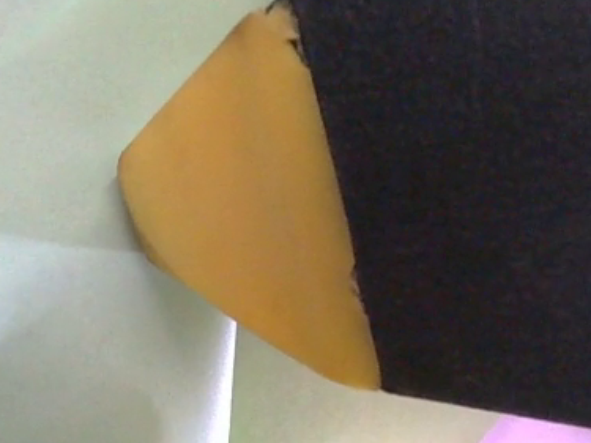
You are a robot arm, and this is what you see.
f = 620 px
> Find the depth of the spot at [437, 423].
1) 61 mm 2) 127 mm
2
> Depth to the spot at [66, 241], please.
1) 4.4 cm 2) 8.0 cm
2
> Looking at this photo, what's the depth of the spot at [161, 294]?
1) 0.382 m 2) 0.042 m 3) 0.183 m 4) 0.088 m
4
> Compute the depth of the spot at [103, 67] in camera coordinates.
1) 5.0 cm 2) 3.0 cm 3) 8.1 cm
3
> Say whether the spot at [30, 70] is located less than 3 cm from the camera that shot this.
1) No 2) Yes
1
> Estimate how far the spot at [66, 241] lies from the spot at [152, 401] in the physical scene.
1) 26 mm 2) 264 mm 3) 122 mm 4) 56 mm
1
